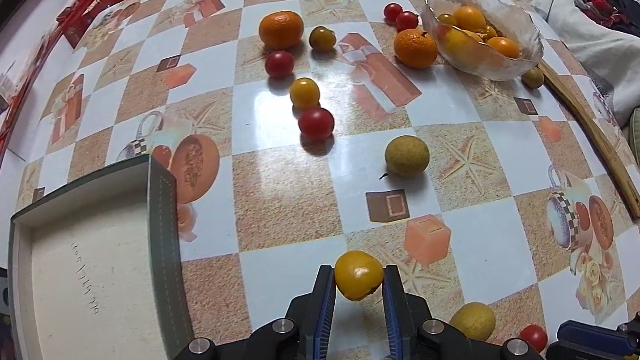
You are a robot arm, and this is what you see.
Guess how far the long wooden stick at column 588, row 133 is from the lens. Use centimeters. 21.5 cm or so.
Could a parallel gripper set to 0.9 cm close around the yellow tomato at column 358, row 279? no
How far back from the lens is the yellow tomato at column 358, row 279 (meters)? I'd say 0.111 m.
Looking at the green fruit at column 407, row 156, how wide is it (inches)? The green fruit at column 407, row 156: about 1.1 in.
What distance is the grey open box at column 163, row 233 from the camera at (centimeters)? Close to 12.9 cm.
